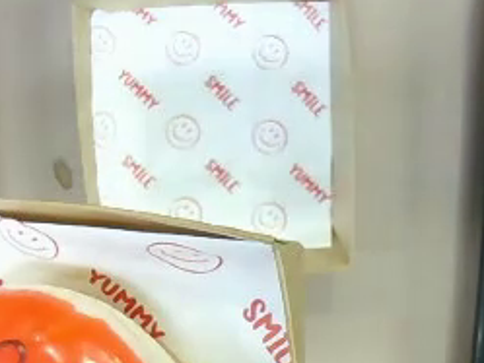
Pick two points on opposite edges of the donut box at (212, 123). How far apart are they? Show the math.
True size ≈ 14.4 cm
Opposite edges: (79, 126), (351, 121)
Size in pixels = √((351 − 79)² + (126 − 121)²) = 272 px
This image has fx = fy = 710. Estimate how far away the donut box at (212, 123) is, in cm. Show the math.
Depth = focal length × true size / size in pixels = 710 × 14.4 / 272 = 37.6 cm
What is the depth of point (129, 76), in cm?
35.3
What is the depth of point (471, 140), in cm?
35.8
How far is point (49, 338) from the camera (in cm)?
14.1
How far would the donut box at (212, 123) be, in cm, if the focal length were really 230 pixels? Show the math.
Depth = focal length × true size / size in pixels = 230 × 14.4 / 272 = 12.2 cm
